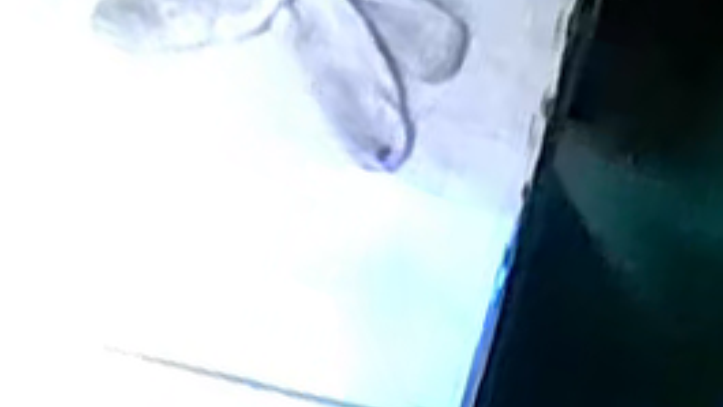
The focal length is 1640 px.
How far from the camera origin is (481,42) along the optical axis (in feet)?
1.854

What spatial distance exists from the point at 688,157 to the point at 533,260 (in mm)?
152

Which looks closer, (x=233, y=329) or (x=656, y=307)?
(x=233, y=329)

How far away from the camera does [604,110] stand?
1312 mm

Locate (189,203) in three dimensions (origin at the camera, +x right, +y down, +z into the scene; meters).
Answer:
(-0.058, 0.000, 0.559)

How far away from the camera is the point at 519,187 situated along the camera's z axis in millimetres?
543

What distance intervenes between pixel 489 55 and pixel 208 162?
103 millimetres

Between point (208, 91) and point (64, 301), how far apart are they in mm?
86

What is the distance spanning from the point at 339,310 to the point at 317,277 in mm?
14

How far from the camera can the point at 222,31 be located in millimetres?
570

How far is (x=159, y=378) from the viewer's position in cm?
51.9

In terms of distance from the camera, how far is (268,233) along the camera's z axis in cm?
55.3

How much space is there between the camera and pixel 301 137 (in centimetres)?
55.6

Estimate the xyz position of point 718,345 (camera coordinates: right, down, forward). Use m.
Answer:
(0.294, 0.117, 1.345)

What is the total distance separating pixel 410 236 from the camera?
54.2 centimetres

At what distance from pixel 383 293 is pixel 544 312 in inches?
32.21

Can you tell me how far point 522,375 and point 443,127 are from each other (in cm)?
83.3

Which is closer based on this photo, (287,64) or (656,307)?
(287,64)

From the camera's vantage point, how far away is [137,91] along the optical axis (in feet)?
1.867

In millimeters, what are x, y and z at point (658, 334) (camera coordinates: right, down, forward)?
(245, 108, 1350)
